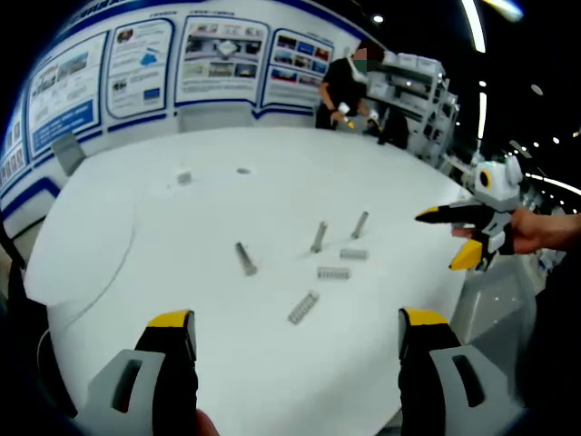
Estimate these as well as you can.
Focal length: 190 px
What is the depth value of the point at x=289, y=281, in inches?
10.6

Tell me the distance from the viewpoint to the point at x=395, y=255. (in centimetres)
34.9

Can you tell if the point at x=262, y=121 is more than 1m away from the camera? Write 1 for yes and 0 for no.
1

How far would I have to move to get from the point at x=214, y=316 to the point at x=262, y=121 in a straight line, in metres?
2.411

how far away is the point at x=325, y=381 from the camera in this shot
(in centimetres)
16.0

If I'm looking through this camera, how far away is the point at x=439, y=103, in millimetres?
1616

